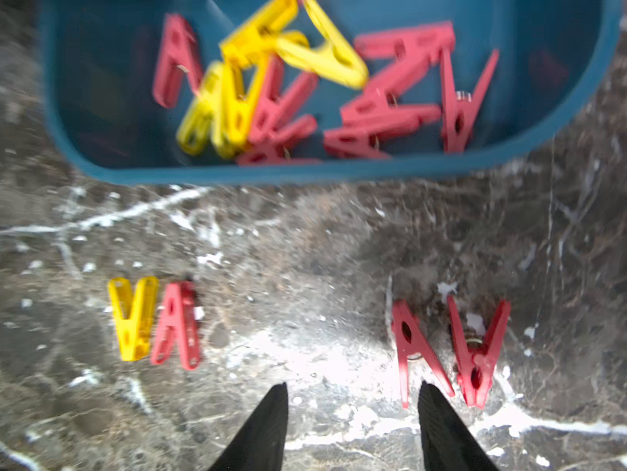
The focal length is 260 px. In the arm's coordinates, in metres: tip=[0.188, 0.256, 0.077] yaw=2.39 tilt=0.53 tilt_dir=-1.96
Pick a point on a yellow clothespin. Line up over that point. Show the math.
Yellow clothespin: pixel (132, 305)
Spot straight below the gripper: (376, 333)
Gap right in the picture ≈ -0.179 m
Gap up in the picture ≈ 0.010 m
Picture right, in the arm's axes = (cos(yaw), sin(yaw)) = (cos(2.39), sin(2.39)) = (-0.731, 0.683)
Picture up, in the arm's axes = (-sin(yaw), cos(yaw)) = (-0.683, -0.731)
Move = gap right · picture right + gap up · picture up = -0.179 · (-0.731, 0.683) + 0.010 · (-0.683, -0.731) = (0.124, -0.130) m
New position = tip + move = (0.188, 0.256) + (0.124, -0.130) = (0.312, 0.126) m
Distance to move = √(0.124² + (-0.130)²) = 0.180 m
Lined up to begin with (within 0.02 m)? 0.180 ≥ 0.02, so no
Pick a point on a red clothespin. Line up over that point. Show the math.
Red clothespin: pixel (477, 358)
Spot straight below the gripper: (376, 333)
Gap right in the picture ≈ 0.055 m
Gap up in the picture ≈ -0.006 m
Picture right, in the arm's axes = (cos(yaw), sin(yaw)) = (cos(2.39), sin(2.39)) = (-0.731, 0.683)
Picture up, in the arm's axes = (-sin(yaw), cos(yaw)) = (-0.683, -0.731)
Move = gap right · picture right + gap up · picture up = 0.055 · (-0.731, 0.683) + (-0.006) · (-0.683, -0.731) = (-0.036, 0.042) m
New position = tip + move = (0.188, 0.256) + (-0.036, 0.042) = (0.152, 0.298) m
Distance to move = √((-0.036)² + 0.042²) = 0.055 m
Lined up to begin with (within 0.02 m)? 0.055 ≥ 0.02, so no
